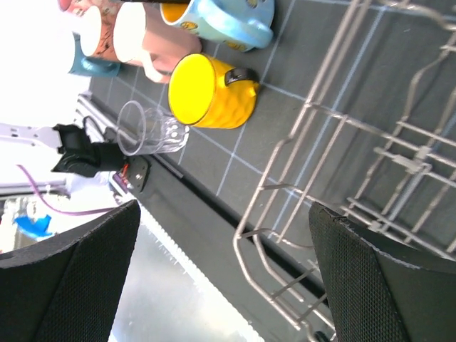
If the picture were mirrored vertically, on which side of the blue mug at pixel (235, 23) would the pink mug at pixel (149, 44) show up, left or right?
left

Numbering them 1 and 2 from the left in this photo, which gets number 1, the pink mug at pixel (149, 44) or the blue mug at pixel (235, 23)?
the pink mug

